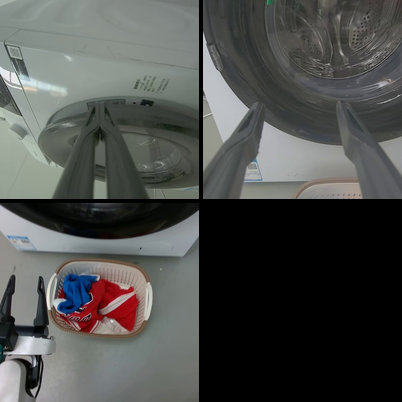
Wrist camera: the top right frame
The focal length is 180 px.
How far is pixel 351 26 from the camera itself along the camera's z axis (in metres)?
0.357

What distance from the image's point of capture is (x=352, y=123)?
83 mm

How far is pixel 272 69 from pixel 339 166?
0.334 m

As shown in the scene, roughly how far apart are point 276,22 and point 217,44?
10.9cm

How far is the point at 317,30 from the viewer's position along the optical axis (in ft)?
1.172

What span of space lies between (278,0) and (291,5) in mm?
25

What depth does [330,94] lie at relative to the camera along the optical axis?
15.75 inches

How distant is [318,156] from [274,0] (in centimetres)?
38.2

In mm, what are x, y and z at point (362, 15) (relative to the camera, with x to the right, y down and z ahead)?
(114, -161, 345)

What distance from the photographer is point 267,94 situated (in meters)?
0.357

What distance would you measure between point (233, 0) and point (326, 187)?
426 mm

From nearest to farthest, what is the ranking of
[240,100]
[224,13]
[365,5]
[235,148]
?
[235,148], [224,13], [365,5], [240,100]

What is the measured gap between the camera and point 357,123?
0.082 m

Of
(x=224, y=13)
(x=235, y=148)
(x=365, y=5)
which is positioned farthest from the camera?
(x=365, y=5)

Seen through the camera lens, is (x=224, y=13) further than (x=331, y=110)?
No

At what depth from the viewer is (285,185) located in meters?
0.583

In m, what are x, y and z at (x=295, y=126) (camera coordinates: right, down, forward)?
(-0.015, 0.056, 0.388)

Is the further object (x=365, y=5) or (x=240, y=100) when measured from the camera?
(x=240, y=100)

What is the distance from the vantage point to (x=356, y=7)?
0.334 meters

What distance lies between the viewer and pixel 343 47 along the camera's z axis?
0.381 m

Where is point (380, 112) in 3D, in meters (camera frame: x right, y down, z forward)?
(0.156, 0.027, 0.371)

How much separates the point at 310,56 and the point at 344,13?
0.104 metres

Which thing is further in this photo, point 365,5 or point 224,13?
point 365,5
